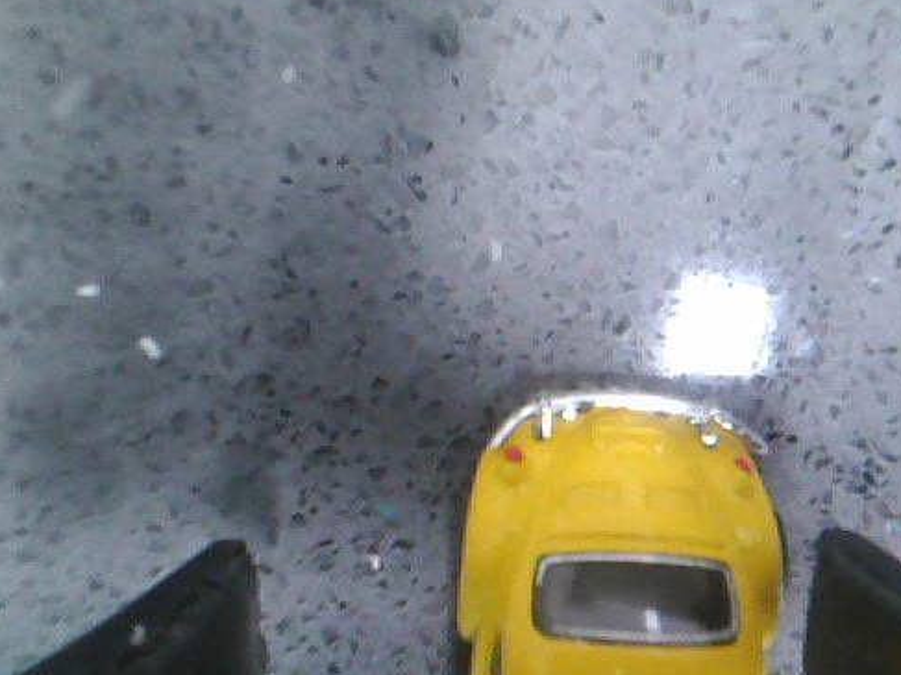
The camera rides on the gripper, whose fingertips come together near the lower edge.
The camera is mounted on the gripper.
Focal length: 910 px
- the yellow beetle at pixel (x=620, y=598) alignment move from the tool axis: 1.1 cm right, 0.9 cm up
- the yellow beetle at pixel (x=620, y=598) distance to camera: 11.0 cm
